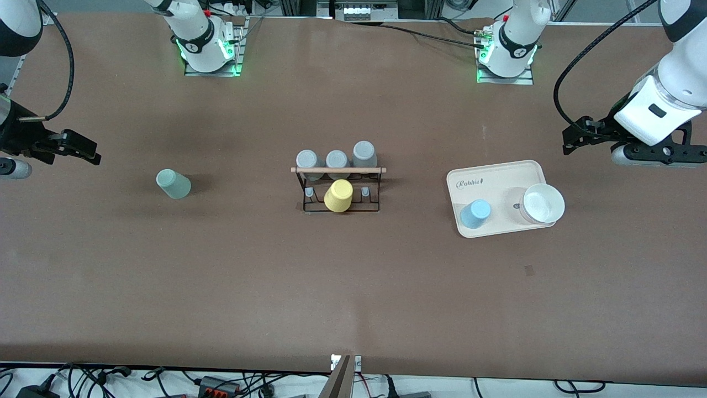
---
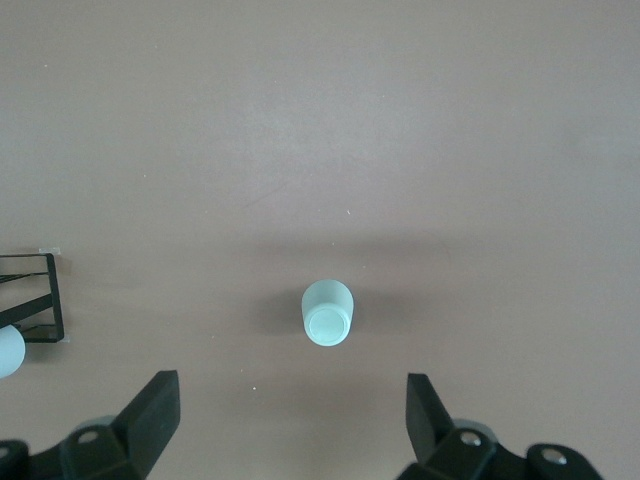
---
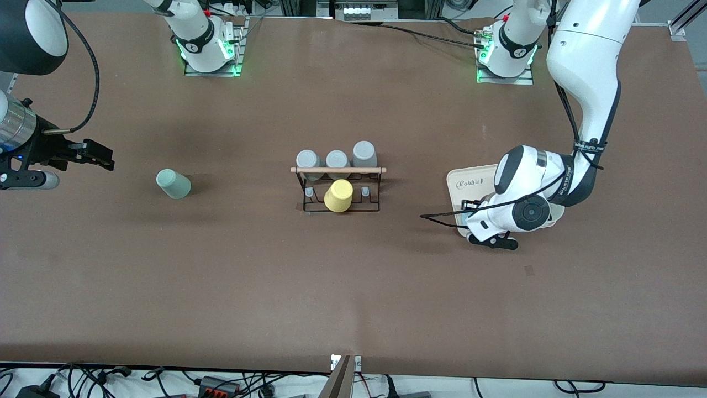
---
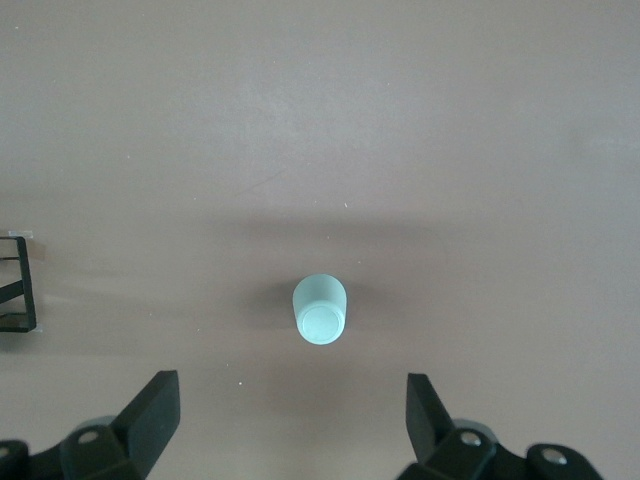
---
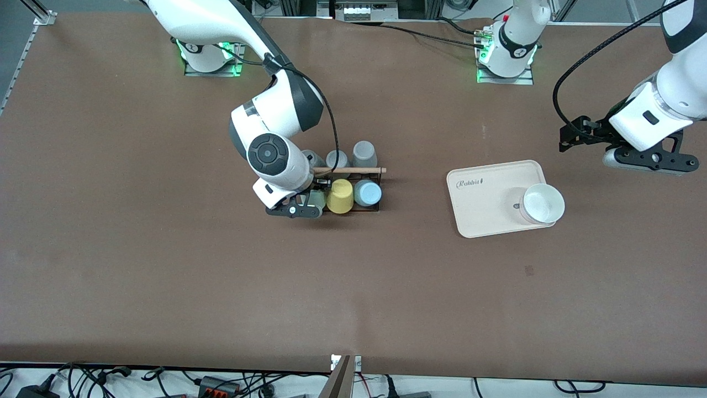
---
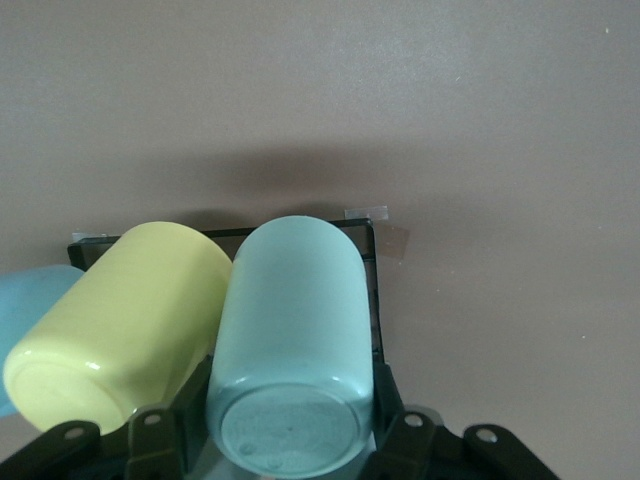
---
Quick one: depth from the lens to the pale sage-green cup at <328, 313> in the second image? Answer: 46.7 centimeters
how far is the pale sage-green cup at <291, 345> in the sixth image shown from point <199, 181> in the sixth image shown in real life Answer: 18.6 centimeters
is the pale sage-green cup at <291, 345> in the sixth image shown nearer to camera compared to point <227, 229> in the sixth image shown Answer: Yes
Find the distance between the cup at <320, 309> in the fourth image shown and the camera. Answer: 44.8 centimeters
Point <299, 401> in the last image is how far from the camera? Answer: 12.0 centimeters
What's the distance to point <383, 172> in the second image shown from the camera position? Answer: 52.5 centimeters
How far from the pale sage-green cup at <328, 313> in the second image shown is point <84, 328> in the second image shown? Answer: 37.8 centimeters
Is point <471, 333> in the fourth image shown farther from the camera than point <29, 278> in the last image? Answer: Yes
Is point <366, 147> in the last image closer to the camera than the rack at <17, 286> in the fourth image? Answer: Yes
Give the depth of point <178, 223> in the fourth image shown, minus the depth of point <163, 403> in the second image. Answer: 37.6 centimeters
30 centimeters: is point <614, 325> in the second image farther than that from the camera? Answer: Yes
